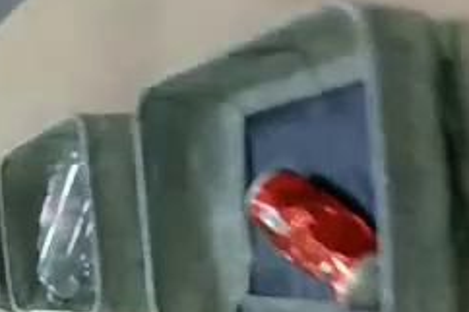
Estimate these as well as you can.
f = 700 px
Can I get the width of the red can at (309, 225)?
2.4 inches
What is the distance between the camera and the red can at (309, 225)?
19.8 inches
